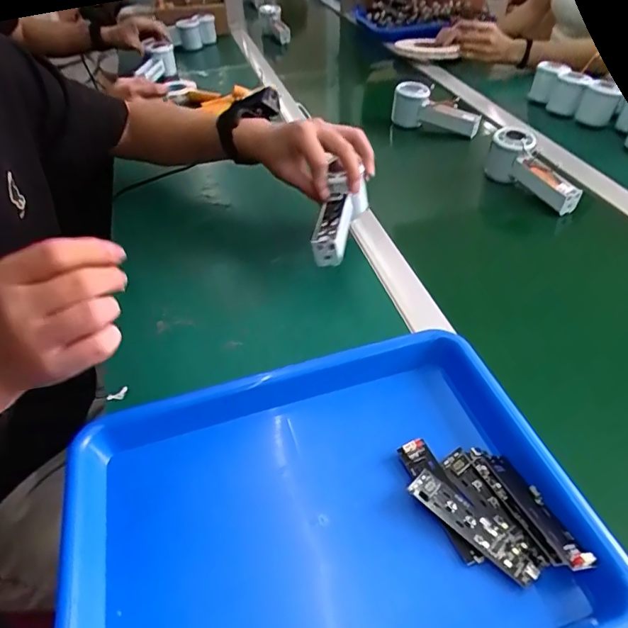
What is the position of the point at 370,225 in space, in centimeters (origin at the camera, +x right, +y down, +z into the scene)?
(7.6, -12.0, 67.1)

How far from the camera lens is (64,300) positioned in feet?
1.009

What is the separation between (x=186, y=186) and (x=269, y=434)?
0.450 m

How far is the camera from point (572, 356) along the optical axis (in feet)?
3.276

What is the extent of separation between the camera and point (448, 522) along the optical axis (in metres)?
0.339

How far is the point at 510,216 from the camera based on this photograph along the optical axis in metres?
0.794

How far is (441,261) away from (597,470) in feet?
1.888

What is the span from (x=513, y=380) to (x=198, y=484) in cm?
85.1

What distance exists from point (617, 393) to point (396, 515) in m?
0.860

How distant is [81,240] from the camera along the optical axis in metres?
0.315

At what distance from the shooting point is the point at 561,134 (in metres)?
0.922

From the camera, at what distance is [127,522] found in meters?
0.368

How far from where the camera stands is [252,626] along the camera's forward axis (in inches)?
12.47

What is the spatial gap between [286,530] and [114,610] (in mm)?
120

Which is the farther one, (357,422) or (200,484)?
(357,422)

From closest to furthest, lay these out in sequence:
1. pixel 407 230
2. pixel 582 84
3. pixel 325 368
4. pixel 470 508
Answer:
pixel 470 508
pixel 325 368
pixel 407 230
pixel 582 84

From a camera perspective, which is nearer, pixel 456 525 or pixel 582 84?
pixel 456 525

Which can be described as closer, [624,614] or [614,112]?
[624,614]

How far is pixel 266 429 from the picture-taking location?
412 millimetres

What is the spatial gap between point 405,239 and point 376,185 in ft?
0.848

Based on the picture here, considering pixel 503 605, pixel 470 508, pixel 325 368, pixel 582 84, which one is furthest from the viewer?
pixel 582 84

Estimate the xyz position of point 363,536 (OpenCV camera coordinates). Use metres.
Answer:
(0.034, 0.155, 0.348)

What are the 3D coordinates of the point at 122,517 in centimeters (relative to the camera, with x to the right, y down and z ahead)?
(-14.3, 15.1, 37.1)
